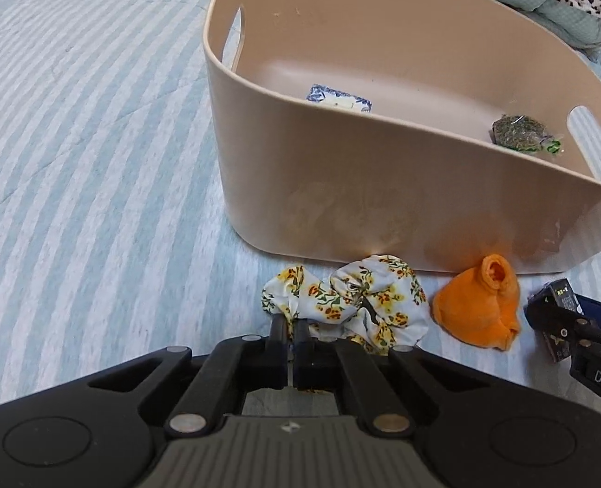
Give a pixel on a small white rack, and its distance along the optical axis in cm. can't see any small white rack
Has the dark green packet got more than 10 centimetres of space between it and the camera? Return a boolean. true
Need to know how much deeper the spot at pixel 328,73 is than the spot at pixel 501,323. Use cm. Round it. 10
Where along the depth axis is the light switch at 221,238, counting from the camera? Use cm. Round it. no light switch in this image
